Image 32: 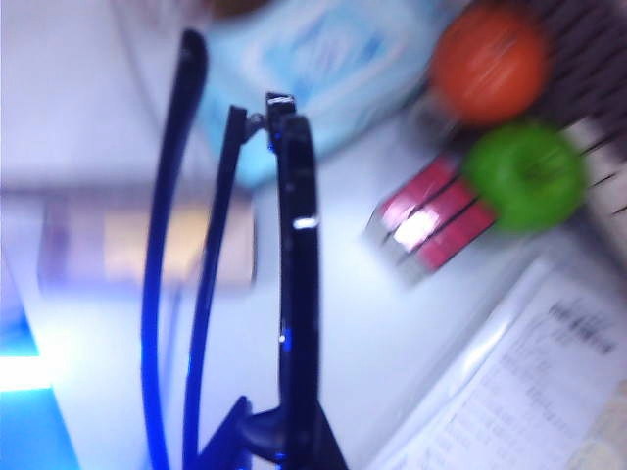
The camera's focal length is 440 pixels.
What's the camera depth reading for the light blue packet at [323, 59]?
332mm
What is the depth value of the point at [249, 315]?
333mm
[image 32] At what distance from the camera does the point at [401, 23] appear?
338mm
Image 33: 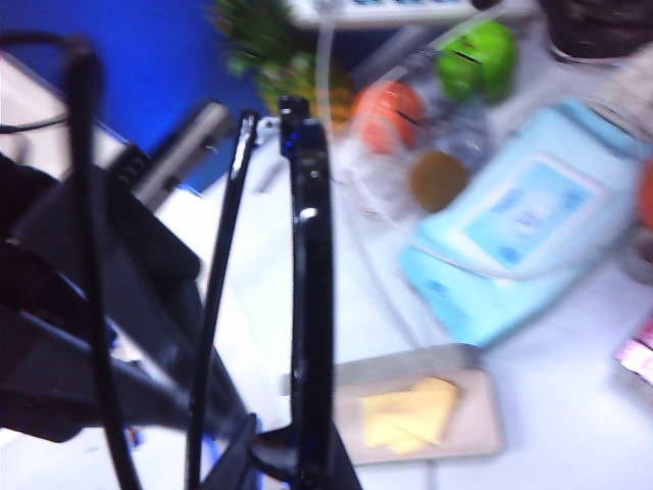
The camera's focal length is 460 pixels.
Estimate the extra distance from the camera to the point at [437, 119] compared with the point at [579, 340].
139mm
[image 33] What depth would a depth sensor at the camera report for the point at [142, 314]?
128mm
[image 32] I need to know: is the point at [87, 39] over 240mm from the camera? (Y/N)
Y
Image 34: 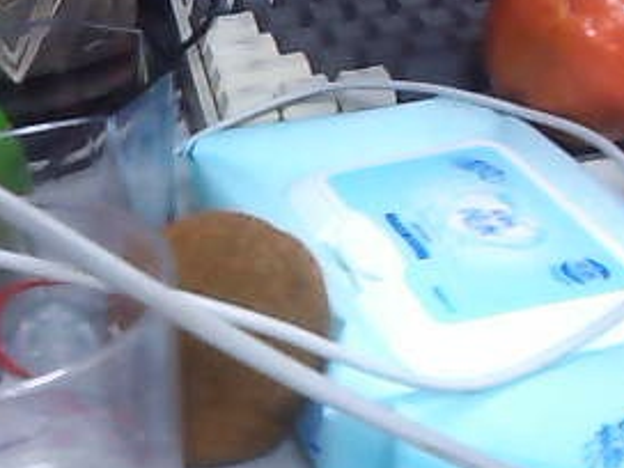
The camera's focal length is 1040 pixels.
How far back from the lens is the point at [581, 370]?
266mm
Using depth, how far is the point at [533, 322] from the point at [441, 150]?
99mm
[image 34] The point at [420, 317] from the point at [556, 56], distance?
131mm
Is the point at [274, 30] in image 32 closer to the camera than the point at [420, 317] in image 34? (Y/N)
N
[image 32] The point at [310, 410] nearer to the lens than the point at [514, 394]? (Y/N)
Y
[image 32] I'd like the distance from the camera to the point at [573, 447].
303mm
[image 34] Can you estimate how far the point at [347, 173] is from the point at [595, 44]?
91mm
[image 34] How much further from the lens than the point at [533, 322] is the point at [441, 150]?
83mm
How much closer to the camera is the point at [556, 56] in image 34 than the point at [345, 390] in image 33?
60mm
